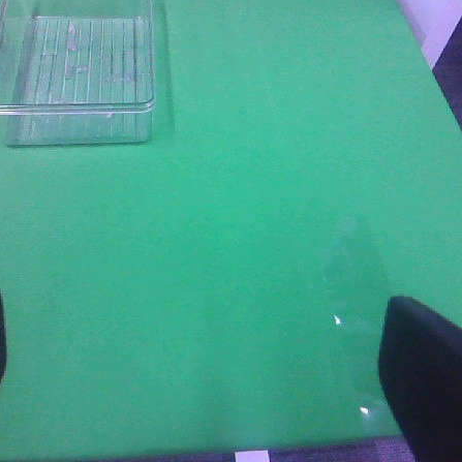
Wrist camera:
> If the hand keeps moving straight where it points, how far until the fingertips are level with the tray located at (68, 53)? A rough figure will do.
I'd say 16 inches.
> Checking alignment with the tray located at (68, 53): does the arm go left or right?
Left!
